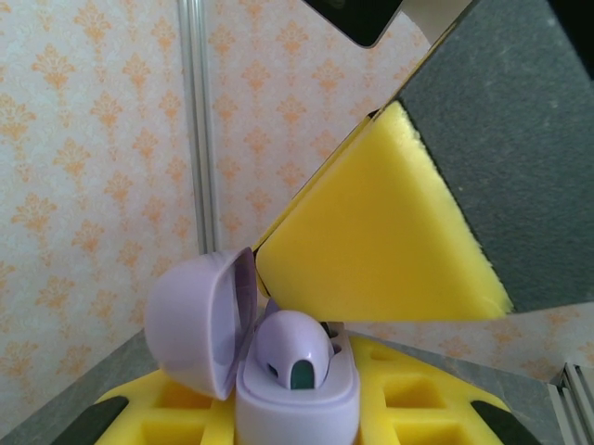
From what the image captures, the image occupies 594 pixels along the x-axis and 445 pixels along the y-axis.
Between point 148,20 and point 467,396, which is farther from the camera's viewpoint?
point 148,20

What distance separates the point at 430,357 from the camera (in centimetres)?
64.1

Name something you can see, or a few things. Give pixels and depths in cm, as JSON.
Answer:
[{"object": "pale purple charging case", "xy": [297, 403], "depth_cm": 5.1}]

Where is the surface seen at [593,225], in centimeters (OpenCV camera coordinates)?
(3.9, 0.0, 4.7)

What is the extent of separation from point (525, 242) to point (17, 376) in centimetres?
64.2

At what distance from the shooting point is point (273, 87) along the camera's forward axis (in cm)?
67.5

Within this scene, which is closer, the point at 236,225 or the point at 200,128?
the point at 200,128

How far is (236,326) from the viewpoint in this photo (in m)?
0.070

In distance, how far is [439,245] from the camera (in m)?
0.050

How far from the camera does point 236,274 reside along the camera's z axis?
0.077 meters

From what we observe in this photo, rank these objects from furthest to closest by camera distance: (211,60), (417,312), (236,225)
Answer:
1. (236,225)
2. (211,60)
3. (417,312)

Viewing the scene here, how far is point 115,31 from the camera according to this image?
1.815 ft

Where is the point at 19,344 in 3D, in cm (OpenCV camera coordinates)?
(-37.2, 16.6, 49.4)

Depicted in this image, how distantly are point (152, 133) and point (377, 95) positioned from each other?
0.400m

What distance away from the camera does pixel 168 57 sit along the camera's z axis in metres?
0.661

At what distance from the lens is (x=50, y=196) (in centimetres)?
50.3

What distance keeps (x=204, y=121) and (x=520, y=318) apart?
69.4cm

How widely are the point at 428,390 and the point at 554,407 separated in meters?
0.652
